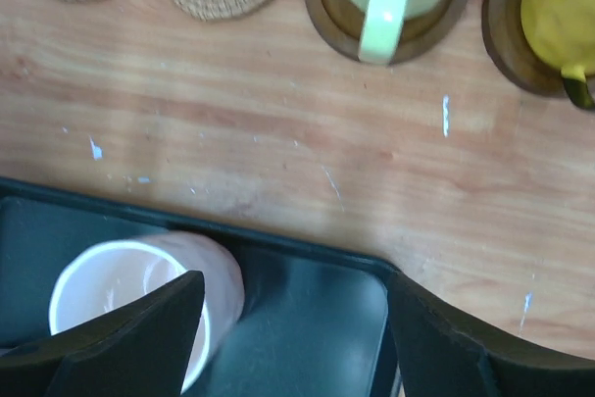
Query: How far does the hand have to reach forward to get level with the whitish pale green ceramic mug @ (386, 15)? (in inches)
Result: 3.5 in
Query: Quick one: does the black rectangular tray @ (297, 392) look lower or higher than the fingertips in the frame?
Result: lower
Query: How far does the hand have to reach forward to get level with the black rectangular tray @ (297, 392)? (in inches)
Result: 0.4 in
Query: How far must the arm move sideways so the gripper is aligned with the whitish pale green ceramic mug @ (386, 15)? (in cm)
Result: 3.8 cm right
